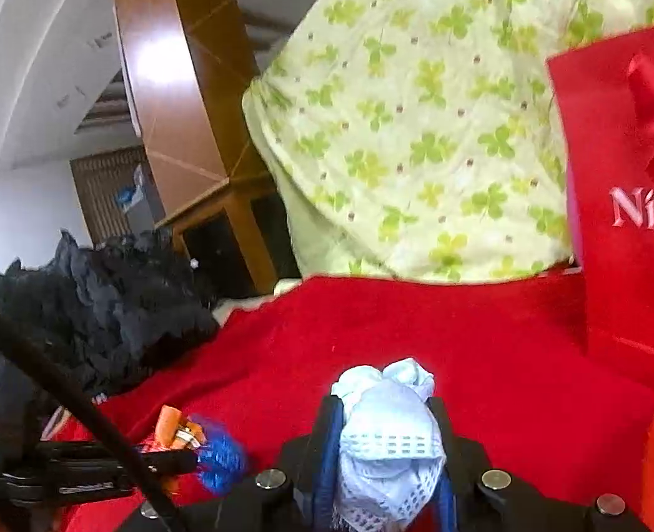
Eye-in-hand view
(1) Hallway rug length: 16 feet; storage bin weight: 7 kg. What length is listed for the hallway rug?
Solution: The hallway rug is listed as 16 feet long.
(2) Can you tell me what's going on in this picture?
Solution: A gripper is holding a crumpled white and blue item above a red cloth, with a leaf-patterned fabric, a red bag, a dark heap and a wooden cabinet around it.
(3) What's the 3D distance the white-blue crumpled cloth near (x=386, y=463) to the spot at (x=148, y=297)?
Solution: about 93.7 cm
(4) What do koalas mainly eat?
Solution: Eucalyptus leaves.
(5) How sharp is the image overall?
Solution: Somewhat soft and grainy.
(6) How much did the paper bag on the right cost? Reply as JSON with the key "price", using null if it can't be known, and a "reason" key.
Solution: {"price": null, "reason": "The photo doesn't show what the bag cost."}
